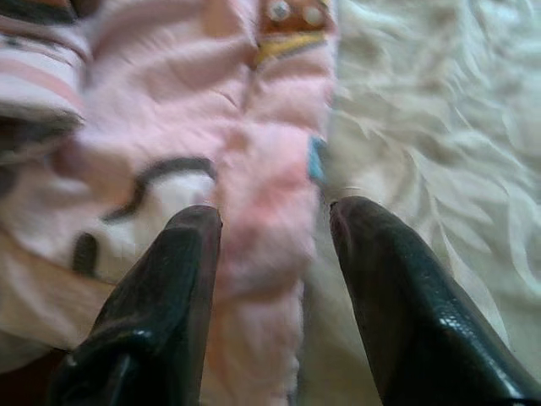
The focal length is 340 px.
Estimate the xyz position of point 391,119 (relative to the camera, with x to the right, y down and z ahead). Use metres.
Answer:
(0.067, -0.043, 0.181)

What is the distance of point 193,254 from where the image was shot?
70mm

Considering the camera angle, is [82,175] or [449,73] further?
[449,73]

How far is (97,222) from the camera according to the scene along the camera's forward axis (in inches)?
5.62

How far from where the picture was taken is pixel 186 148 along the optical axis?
0.494 feet

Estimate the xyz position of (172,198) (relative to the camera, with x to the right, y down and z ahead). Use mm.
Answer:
(-39, 0, 138)

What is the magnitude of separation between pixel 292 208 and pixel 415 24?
0.162m

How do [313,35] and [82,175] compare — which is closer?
[82,175]

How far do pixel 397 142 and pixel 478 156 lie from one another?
1.67 inches

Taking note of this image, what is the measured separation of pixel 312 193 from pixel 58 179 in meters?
0.108

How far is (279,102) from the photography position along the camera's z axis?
16.9 centimetres

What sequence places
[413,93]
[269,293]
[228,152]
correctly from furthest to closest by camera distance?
[413,93], [228,152], [269,293]

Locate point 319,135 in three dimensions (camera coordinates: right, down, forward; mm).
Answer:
(25, -30, 162)

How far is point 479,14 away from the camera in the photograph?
0.214m

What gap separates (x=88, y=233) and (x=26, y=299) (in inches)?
1.81

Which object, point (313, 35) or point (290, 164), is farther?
point (313, 35)

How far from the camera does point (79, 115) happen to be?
0.142 m

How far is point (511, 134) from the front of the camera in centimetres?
18.0

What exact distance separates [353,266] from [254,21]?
162 millimetres

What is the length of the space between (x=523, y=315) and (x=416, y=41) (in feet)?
0.526

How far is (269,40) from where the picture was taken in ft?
0.631

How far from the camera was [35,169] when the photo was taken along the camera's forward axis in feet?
0.473

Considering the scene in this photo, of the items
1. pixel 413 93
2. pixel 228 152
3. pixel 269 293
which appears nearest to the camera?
pixel 269 293
